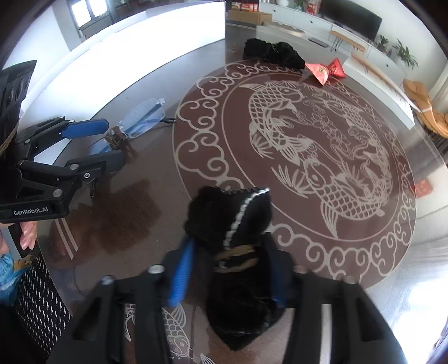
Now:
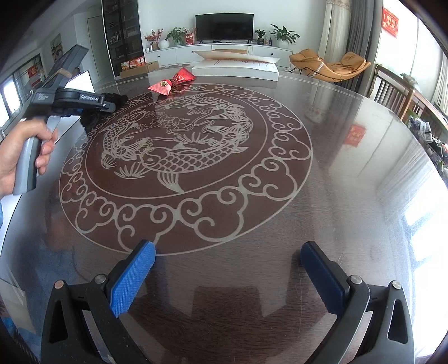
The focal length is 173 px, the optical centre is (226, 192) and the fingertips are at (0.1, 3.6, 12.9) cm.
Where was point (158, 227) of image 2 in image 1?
[310, 264]
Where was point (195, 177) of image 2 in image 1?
[348, 225]
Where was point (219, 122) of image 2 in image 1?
[372, 165]
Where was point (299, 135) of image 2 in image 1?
[411, 217]
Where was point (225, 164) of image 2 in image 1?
[368, 223]
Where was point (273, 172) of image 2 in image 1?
[388, 248]
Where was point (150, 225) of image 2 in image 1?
[303, 260]
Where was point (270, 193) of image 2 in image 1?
[380, 267]
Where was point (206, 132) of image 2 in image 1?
[363, 173]
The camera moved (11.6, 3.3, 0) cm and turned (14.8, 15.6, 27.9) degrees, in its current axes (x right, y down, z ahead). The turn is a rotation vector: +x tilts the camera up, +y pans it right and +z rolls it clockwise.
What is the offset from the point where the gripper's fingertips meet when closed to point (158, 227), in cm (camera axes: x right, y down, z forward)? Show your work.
In image 1: (310, 264)
Lens distortion: too large to triangulate
Estimated depth ≈ 12.5 cm
Right of the camera ≈ -5.3 cm
Down from the camera ≈ 2.7 cm
From the fingertips = (right, down, depth) − fingertips = (-5.3, 2.7, 12.5) − (0.1, 3.6, 12.9) = (-5.4, -0.9, -0.4) cm
Between the fingers? no
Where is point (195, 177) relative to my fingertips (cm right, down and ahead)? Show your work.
In image 1: (348, 225)
Lens distortion: too large to triangulate
Estimated depth ≈ 15.4 cm
Right of the camera ≈ -2.9 cm
Down from the camera ≈ -1.4 cm
From the fingertips = (right, down, depth) − fingertips = (-2.9, -1.4, 15.4) − (0.1, 3.6, 12.9) = (-3.0, -5.0, 2.5) cm
Between the fingers? no
